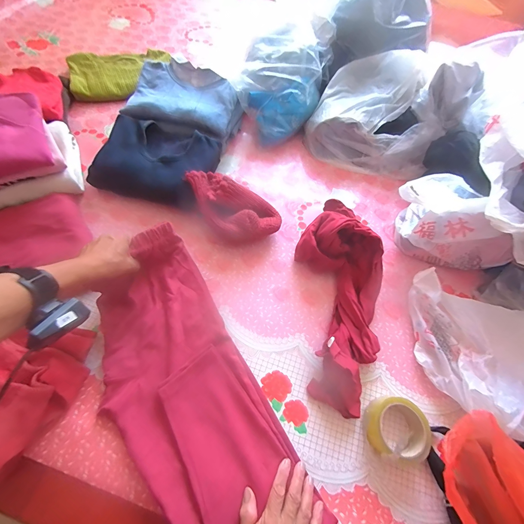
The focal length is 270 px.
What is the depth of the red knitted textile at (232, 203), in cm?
63.4
